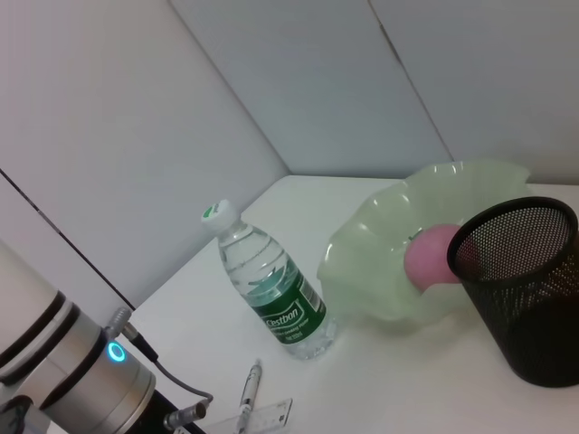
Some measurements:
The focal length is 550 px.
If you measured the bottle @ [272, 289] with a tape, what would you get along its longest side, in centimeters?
18.1 centimeters
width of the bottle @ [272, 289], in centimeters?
5.9 centimeters
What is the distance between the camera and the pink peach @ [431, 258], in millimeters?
476 millimeters
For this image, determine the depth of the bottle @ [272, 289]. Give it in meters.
0.503 meters
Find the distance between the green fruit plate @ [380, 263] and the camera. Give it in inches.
22.8 inches
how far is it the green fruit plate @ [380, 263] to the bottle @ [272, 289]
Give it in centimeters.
13.6 centimeters
